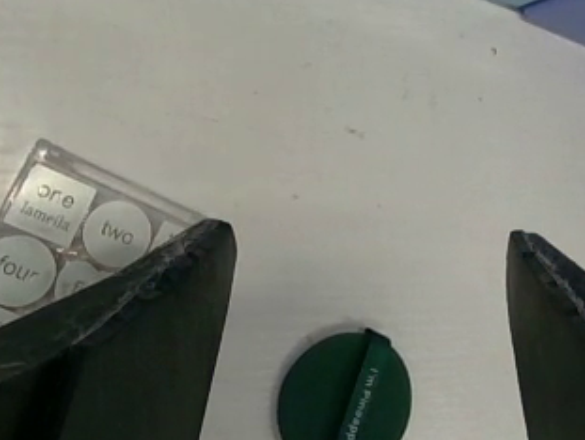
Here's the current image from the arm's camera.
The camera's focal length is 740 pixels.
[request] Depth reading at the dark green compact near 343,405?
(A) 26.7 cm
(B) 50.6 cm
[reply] A
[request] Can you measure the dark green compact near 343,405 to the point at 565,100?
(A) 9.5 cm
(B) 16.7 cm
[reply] B
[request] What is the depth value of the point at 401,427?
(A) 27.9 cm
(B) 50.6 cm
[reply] A
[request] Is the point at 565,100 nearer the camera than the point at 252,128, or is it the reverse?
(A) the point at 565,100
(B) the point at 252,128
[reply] B
